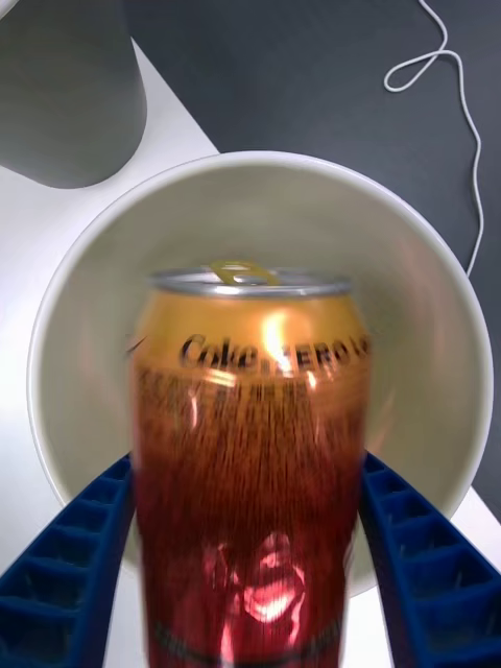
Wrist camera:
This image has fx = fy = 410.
camera range to the point at [352, 194]:
188 mm.
the point at [476, 124] range from camera:
1029 mm.
distance from the point at [235, 157] to the point at [352, 194]:
56 mm.
the point at [220, 169] depth estimate:
182 mm.
depth at the point at [388, 33]:
1027 mm.
distance from camera to the point at [116, 31]:
282 mm.
the point at [118, 614] or the point at [235, 157] in front:
The point at [235, 157].
